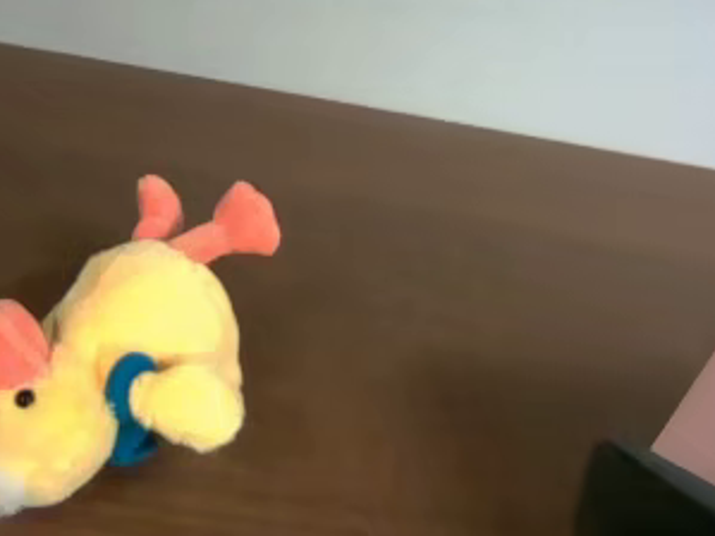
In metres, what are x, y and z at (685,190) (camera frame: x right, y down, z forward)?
(0.240, -0.060, 0.627)

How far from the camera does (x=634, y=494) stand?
0.092 metres

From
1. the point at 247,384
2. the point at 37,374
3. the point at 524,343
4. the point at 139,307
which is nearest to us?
the point at 37,374

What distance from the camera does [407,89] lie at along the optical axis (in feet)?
2.038

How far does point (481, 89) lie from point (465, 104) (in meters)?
0.017

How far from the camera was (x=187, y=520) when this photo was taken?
27.6cm

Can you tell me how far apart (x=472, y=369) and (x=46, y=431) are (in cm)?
21.0

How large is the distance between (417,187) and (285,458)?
26.2 centimetres

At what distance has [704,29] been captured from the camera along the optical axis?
61.1 cm

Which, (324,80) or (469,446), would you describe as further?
(324,80)

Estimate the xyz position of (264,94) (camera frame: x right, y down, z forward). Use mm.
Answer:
(-73, -135, 598)

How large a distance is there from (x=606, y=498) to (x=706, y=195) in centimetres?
58.1

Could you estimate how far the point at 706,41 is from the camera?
616 millimetres

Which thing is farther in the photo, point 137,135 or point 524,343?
point 137,135

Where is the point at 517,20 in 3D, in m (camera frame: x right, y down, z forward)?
(0.117, -0.185, 0.597)

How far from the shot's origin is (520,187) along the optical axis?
566 millimetres

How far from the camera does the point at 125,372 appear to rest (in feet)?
0.857

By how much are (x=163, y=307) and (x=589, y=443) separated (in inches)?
7.91

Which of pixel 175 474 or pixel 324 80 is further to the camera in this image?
pixel 324 80

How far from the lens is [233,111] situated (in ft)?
1.838

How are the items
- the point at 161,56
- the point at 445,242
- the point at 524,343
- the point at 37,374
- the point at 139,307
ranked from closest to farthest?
the point at 37,374 < the point at 139,307 < the point at 524,343 < the point at 445,242 < the point at 161,56

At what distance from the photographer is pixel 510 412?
0.369 meters

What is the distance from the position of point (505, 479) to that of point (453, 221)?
0.669 feet
